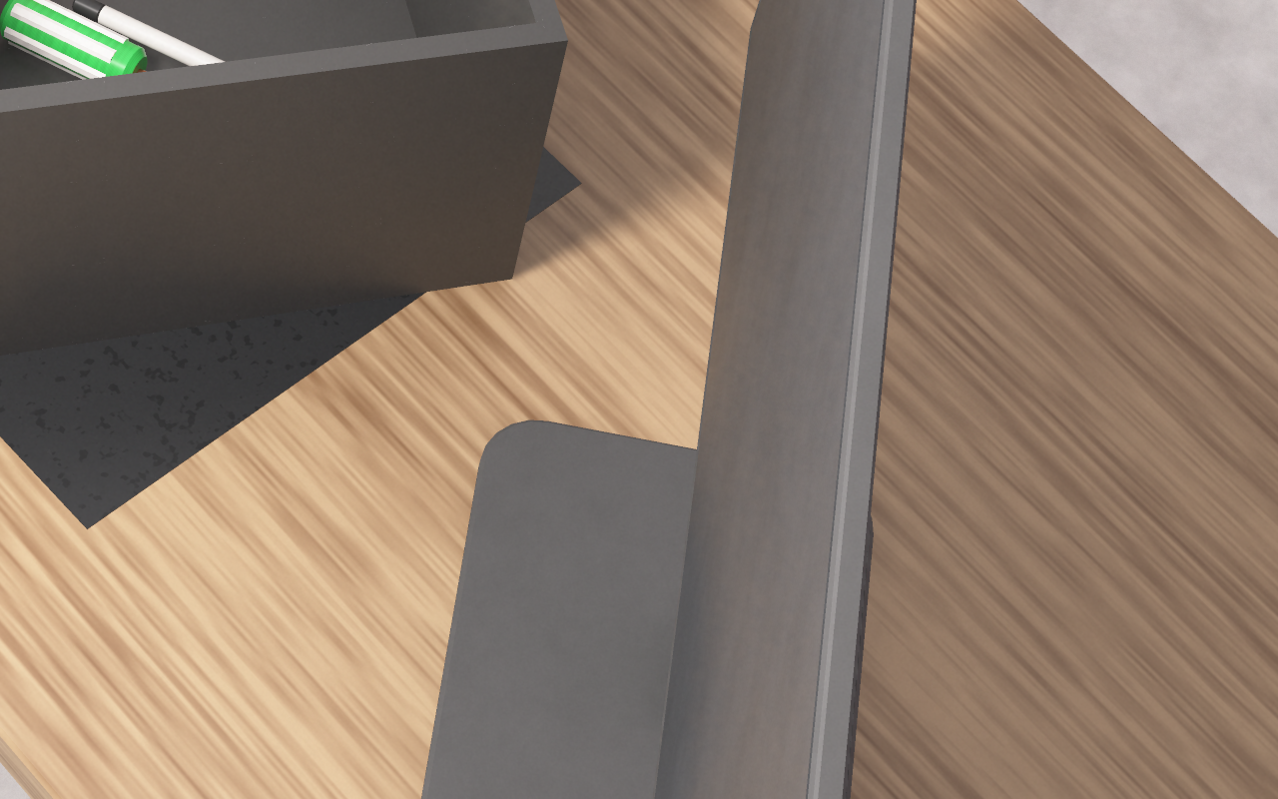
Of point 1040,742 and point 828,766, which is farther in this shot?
point 1040,742

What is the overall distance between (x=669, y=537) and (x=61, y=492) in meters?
0.252

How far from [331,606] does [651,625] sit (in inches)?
5.15

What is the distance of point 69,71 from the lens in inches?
52.53

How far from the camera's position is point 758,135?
1.179 m

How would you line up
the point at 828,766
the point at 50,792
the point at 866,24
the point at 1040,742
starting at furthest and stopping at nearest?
the point at 1040,742, the point at 50,792, the point at 866,24, the point at 828,766

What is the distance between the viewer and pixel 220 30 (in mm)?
1366

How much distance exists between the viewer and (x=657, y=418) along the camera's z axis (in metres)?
1.300

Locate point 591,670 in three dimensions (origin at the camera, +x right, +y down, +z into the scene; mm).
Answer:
(-19, 110, 1220)

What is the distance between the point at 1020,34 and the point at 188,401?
45.2 centimetres

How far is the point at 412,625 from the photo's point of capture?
122.9cm

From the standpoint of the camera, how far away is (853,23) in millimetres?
949

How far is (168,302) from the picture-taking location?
1263 millimetres

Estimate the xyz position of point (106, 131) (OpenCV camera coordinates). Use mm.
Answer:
(-203, -102, 1148)

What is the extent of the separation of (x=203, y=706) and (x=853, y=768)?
0.866 feet

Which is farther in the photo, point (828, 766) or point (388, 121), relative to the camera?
point (388, 121)

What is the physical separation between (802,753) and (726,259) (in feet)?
1.535

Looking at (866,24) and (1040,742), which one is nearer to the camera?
(866,24)

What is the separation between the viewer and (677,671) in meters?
1.100

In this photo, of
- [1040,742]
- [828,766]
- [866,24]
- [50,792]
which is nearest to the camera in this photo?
[828,766]

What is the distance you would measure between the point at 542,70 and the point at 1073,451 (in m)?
0.307

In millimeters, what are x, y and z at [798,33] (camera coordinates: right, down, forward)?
(58, -134, 1104)

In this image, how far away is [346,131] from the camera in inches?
46.97
